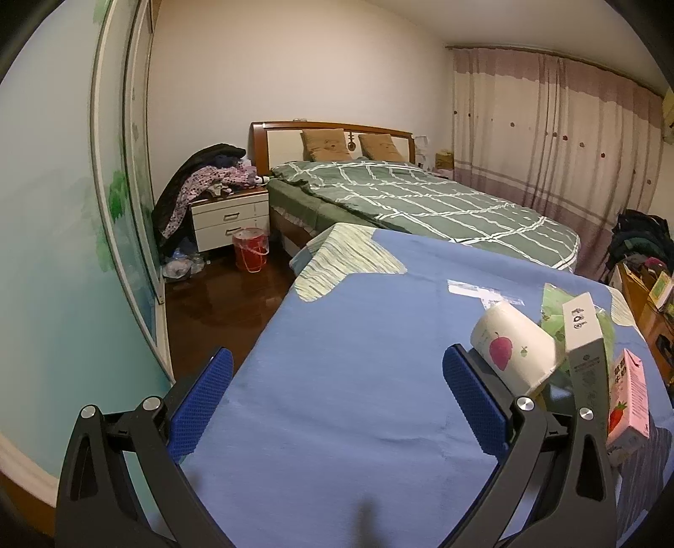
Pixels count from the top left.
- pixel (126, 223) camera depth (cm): 89
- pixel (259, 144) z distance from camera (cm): 186
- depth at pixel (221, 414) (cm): 16
